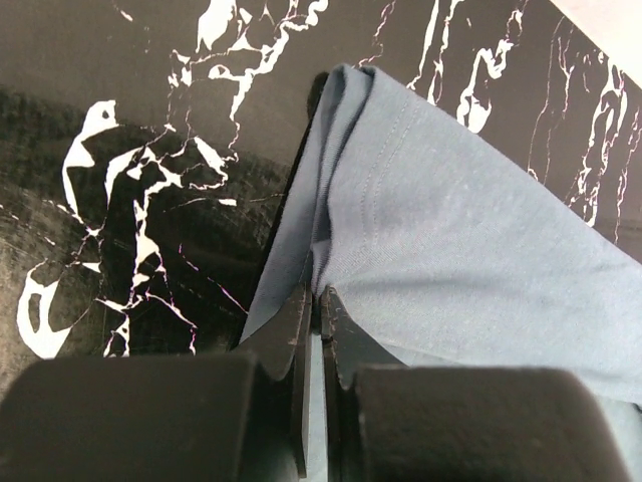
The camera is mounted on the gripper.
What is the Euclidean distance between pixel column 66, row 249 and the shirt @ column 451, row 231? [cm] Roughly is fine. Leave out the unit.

15

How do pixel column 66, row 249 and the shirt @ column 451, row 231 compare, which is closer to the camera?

pixel column 66, row 249

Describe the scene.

A dark gripper reaches in from the bottom of the view, with its tips at a piece of grey-blue fabric. The fabric is folded and lies on a shiny black surface with white veining. A pale area shows in the top right corner.

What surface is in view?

A dark, glossy marble-look surface

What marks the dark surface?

Irregular white veins and patches

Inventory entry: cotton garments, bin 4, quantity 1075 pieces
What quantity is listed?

The listed quantity is 1075 pieces.

